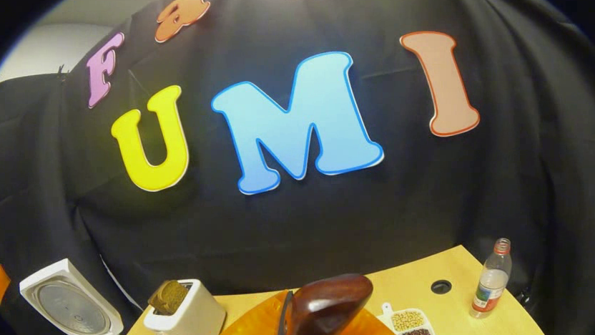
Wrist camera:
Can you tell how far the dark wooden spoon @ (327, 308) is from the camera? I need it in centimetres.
It's about 6.4 centimetres away.
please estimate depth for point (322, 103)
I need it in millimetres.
458 millimetres.
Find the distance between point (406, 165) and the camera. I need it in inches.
Close to 18.2 inches.
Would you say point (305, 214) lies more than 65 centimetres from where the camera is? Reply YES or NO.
NO
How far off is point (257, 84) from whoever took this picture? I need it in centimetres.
The depth is 47.9 centimetres.
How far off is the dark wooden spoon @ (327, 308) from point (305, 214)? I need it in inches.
They're about 17.9 inches apart.
